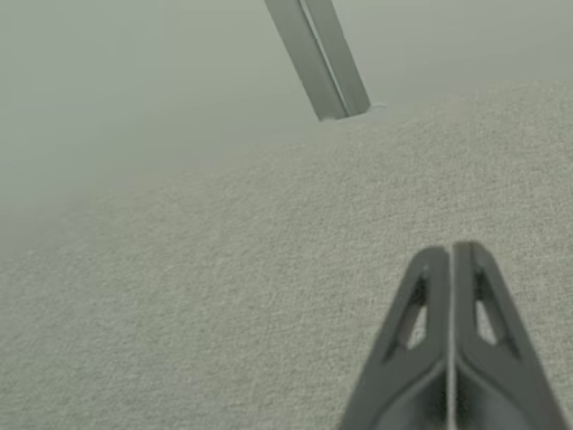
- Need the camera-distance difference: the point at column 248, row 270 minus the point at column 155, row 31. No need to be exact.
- Approx. -0.49 m.
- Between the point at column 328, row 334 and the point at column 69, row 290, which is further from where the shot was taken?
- The point at column 69, row 290.
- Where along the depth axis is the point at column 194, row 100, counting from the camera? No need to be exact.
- Approx. 0.88 m.
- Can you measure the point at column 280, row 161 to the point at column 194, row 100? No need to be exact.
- Approx. 0.45 m.
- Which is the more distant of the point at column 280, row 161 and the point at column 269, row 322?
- The point at column 280, row 161.
